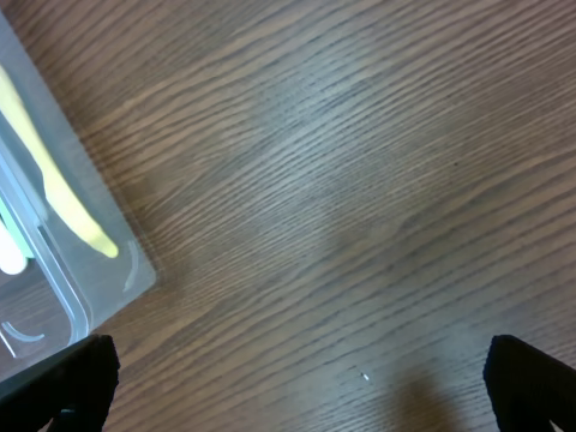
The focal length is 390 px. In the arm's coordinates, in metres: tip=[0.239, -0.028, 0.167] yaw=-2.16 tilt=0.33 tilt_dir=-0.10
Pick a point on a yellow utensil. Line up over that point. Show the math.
Yellow utensil: at (63, 199)
Where the gripper would land: (336, 230)
Offset right in the image ≈ -0.204 m
Offset up in the image ≈ 0.017 m
Image right, in the arm's axes = (cos(yaw), sin(yaw)) = (cos(-2.16), sin(-2.16)) = (-0.556, -0.831)
Image up, in the arm's axes = (-sin(yaw), cos(yaw)) = (0.831, -0.556)
Move = offset right × image right + offset up × image up = -0.204 × (-0.556, -0.831) + 0.017 × (0.831, -0.556) = (0.128, 0.160) m
Goal = tip + move = (0.239, -0.028) + (0.128, 0.160) = (0.367, 0.132) m
Distance to move = √(0.128² + 0.160²) = 0.205 m
Lined up to begin with (within 0.02 m)? 0.205 ≥ 0.02, so no
